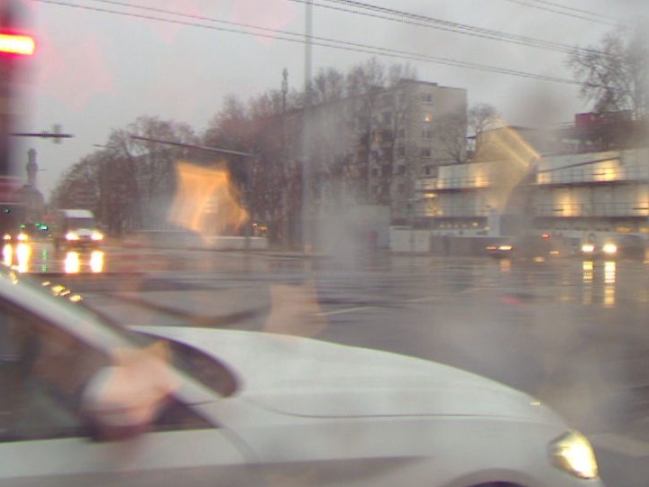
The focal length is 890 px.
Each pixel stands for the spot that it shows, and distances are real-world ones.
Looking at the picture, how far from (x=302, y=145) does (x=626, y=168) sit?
37.6 metres

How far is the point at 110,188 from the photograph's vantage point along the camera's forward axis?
17429 mm

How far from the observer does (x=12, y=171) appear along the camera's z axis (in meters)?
10.0

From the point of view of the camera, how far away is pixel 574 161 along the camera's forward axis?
76.9 metres

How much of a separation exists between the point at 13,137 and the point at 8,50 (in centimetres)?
94

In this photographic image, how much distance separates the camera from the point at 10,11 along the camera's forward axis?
1003 centimetres

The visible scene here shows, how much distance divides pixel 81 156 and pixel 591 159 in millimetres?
64657

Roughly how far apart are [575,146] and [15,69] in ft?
237

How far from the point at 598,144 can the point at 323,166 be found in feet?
128

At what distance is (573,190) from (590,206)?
2.64 m

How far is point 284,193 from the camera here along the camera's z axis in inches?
1730

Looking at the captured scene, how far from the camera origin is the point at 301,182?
144 feet

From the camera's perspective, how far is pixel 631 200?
7163cm

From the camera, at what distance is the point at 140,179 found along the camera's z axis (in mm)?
17441

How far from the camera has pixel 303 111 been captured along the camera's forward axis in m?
45.3

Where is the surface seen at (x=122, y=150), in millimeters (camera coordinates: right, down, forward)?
(-3894, -1760, 17279)

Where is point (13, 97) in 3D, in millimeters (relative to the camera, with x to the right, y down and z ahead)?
(-3492, -1586, 10085)

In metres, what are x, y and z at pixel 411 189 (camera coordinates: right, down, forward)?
(5.62, -3.36, 56.76)
